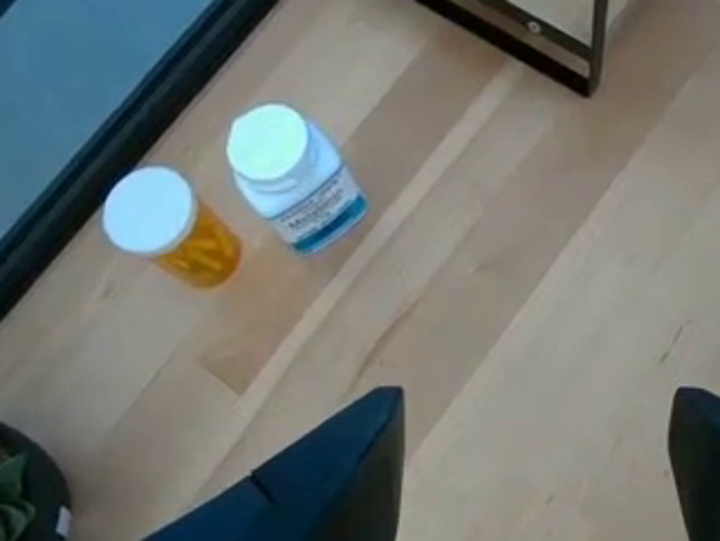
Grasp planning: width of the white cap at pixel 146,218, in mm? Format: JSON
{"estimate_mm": 46}
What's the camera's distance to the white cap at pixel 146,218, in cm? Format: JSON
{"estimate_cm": 34.7}
